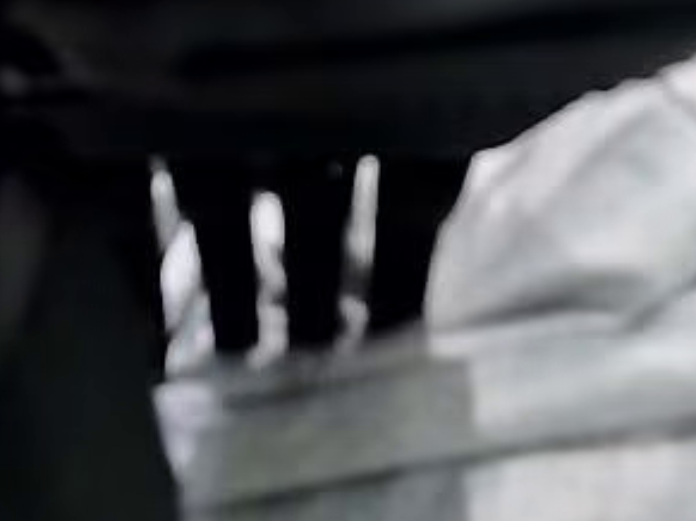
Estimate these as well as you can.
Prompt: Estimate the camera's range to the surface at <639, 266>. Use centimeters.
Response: 14.0 cm.

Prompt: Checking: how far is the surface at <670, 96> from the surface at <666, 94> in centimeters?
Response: 0.1 cm.

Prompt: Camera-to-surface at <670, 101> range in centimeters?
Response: 16.1 cm.

